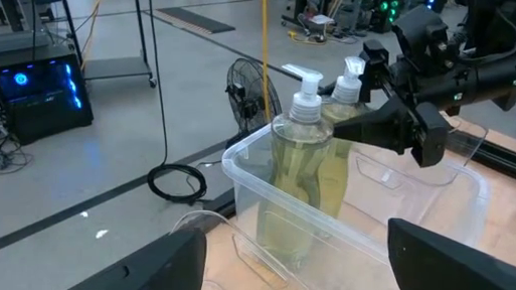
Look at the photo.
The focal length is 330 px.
[request] Left or right: which way must the jaws travel to line up with the bottle at (302, 131)?
[reply] right
[request] How far is the bottle at (302, 131) beyond where the jaws currently end, along the gripper axis?
[reply] approximately 21.1 cm
